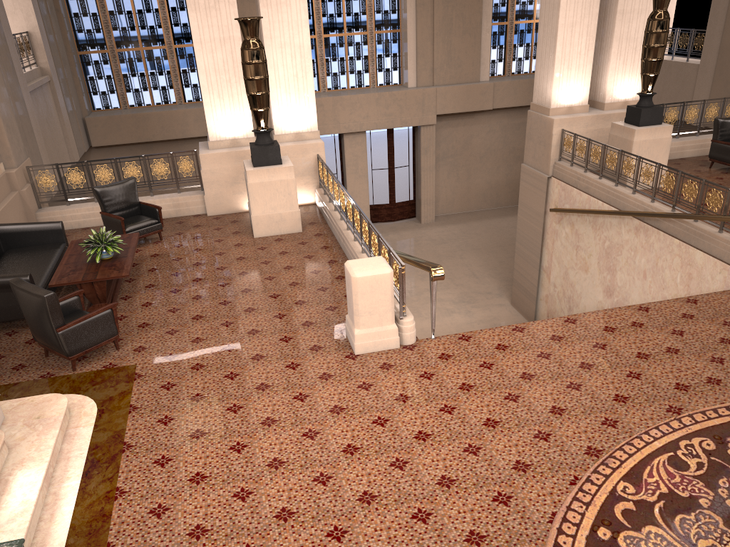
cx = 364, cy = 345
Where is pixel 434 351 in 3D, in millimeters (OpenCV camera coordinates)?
(661, 57, 5971)

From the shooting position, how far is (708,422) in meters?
4.85

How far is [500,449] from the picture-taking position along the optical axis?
4.67 metres

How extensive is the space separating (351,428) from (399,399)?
1.81 ft

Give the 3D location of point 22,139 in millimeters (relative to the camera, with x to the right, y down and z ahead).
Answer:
(-5578, -3362, 10227)

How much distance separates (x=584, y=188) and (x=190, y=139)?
10.5 meters

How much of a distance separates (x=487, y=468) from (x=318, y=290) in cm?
352

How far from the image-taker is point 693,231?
7901 mm

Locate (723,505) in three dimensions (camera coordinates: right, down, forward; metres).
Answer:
(2.33, 1.04, 4.08)

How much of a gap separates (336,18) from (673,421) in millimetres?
14638

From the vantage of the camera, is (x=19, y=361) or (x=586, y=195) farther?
(x=586, y=195)

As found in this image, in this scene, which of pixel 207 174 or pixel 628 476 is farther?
pixel 207 174

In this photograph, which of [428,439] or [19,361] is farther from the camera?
[19,361]

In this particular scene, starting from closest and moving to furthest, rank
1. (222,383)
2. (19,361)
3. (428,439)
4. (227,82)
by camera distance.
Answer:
(428,439) < (222,383) < (19,361) < (227,82)

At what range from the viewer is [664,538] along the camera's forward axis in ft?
12.7

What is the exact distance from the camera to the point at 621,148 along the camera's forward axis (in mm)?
10009

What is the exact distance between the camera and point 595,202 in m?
9.84

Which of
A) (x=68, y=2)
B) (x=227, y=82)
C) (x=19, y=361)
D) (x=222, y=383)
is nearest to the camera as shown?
(x=222, y=383)

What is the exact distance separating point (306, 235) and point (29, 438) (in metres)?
5.07

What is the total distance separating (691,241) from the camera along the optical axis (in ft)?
26.1

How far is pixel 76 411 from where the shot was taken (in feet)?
17.7

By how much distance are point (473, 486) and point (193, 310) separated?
4.01 m

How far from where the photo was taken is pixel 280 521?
4.14m
